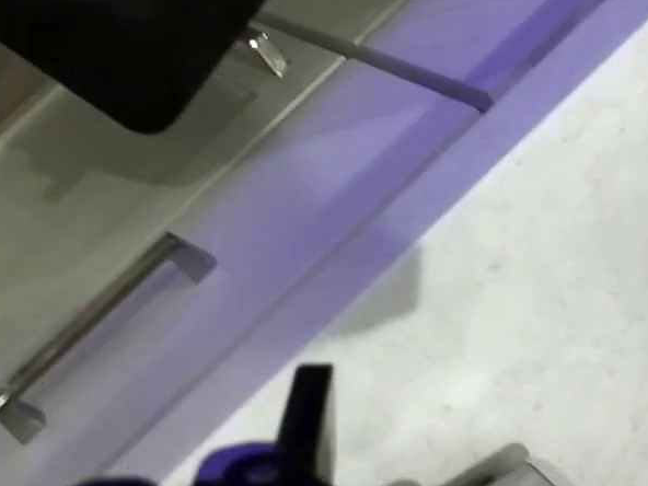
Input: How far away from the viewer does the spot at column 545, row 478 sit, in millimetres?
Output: 376
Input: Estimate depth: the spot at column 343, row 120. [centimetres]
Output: 50.5
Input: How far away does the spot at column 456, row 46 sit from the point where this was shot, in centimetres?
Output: 47.2
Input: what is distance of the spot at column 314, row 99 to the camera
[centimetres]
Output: 55.6
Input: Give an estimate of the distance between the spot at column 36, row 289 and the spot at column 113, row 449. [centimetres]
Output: 27.1
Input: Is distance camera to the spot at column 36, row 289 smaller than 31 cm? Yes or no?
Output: no
